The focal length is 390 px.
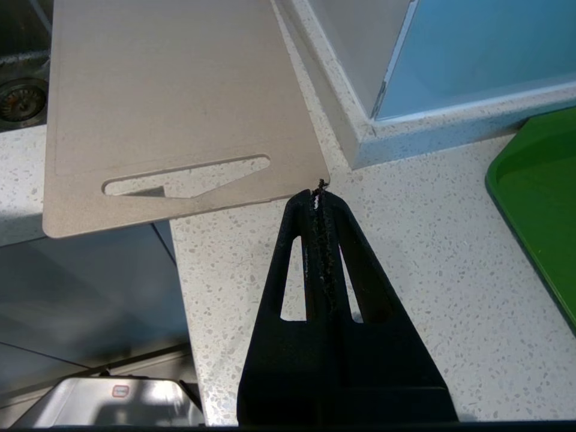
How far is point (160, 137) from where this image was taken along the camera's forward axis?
369mm

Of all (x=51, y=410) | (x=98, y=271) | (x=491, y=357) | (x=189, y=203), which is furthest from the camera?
(x=51, y=410)

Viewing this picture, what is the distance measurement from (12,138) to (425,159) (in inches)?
15.79

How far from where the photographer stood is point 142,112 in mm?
381

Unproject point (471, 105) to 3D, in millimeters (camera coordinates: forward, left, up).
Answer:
(347, -164, 98)

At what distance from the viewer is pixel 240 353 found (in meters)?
0.286

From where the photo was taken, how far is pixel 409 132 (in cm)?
33.7

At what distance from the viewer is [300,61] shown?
418mm

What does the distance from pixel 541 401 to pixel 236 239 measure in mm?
258

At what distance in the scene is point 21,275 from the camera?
44.8 cm

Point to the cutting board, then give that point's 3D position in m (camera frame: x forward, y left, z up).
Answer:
(163, 90), at (0.394, 0.128, 0.129)

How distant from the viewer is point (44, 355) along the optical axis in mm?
779

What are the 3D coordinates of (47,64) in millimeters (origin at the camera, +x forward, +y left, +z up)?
(731, 466, 293)

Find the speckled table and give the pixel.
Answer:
[403,288]

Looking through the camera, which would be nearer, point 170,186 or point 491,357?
point 491,357

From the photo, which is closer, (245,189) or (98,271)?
(245,189)

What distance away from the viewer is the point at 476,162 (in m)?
0.375

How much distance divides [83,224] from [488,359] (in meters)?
0.341

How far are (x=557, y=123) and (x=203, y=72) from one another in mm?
351
